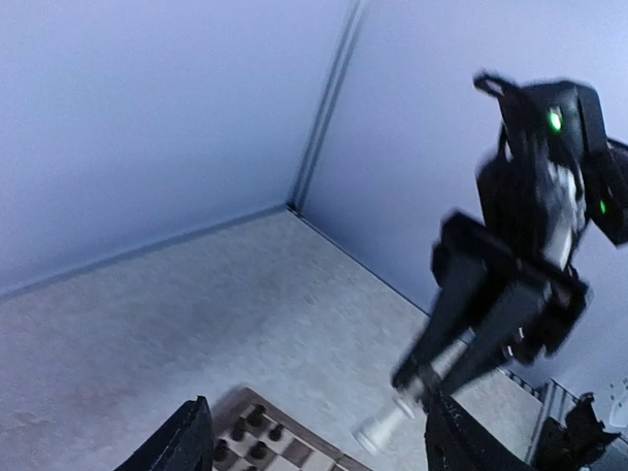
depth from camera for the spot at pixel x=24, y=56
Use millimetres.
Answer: Its depth is about 300 millimeters.
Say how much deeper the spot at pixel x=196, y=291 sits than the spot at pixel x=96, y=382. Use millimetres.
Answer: 189 millimeters more distance.
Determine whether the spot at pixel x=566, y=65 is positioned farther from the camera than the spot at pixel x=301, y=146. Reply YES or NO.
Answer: NO
